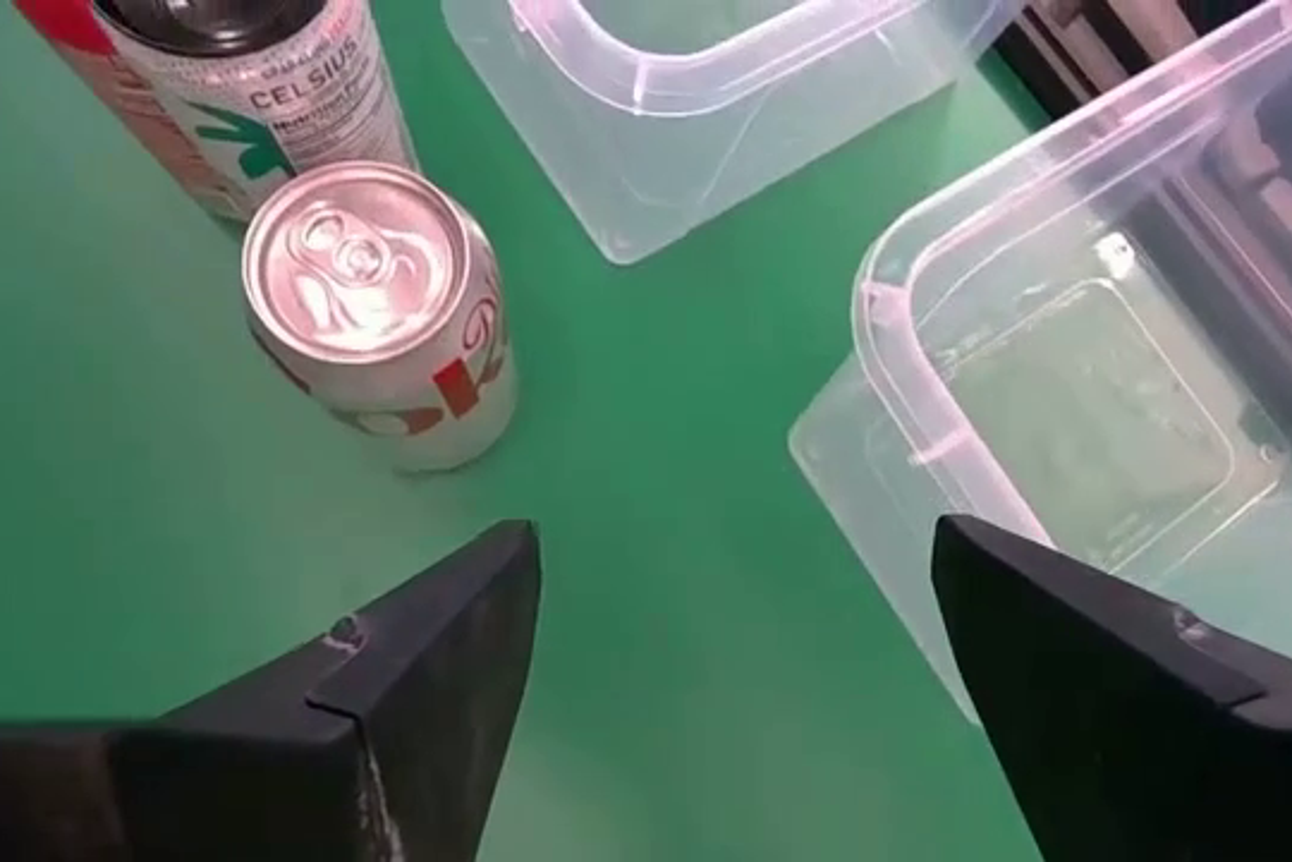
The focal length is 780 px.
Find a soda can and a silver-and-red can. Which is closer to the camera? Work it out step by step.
Soda can: at (264, 70), depth ≈ 17.4 cm
Silver-and-red can: at (369, 259), depth ≈ 19.4 cm
Comparison: 17.4 < 19.4
Answer: soda can
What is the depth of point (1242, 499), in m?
0.35
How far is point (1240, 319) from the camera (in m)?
0.37
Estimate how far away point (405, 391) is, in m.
0.20
